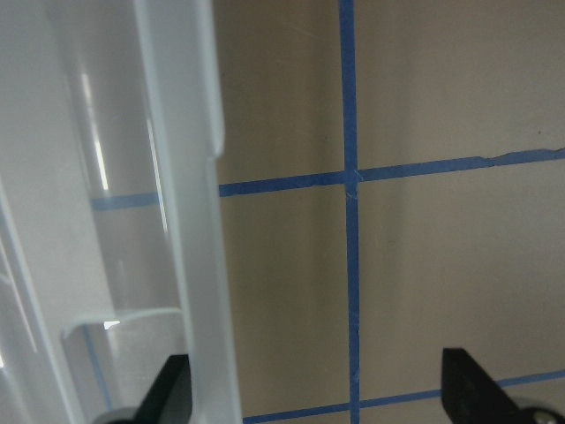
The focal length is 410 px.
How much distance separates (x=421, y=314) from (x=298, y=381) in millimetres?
131

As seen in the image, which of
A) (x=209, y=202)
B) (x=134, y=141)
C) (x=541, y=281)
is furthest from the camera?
(x=541, y=281)

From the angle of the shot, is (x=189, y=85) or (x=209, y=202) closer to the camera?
(x=189, y=85)

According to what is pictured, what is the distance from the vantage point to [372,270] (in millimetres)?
353

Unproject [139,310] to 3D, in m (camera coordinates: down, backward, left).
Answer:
(0.083, -0.345, 0.122)

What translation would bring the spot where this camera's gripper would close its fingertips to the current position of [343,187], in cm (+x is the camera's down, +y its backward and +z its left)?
(-7.7, -16.2, -3.5)

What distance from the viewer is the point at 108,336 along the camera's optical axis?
0.351 m

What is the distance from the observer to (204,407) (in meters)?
0.393

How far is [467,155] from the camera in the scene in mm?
322

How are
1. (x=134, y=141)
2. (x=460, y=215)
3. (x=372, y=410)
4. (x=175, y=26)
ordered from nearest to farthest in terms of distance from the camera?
(x=175, y=26) → (x=134, y=141) → (x=460, y=215) → (x=372, y=410)

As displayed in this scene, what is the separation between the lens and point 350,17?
276 millimetres

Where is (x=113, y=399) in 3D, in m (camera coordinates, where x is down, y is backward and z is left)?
(0.173, -0.378, 0.158)

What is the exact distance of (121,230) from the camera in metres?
0.316

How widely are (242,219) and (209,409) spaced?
0.201 metres

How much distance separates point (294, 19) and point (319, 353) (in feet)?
0.928

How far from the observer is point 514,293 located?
14.90 inches

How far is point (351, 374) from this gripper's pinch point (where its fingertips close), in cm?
26.1

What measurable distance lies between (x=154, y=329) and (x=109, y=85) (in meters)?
0.202

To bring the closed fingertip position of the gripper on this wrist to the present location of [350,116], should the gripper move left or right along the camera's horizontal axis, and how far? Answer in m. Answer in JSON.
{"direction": "right", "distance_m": 0.036}

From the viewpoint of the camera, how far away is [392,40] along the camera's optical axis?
28.4 centimetres

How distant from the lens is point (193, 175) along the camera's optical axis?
306 millimetres

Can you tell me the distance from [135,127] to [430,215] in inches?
9.39

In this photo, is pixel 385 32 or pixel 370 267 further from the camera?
pixel 370 267

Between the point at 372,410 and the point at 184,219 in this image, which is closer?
the point at 184,219

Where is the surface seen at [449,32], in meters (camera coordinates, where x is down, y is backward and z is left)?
(-0.125, -0.286, -0.115)

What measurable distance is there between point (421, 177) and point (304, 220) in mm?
99

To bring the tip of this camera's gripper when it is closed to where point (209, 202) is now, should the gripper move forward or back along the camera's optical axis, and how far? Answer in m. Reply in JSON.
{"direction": "forward", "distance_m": 0.155}
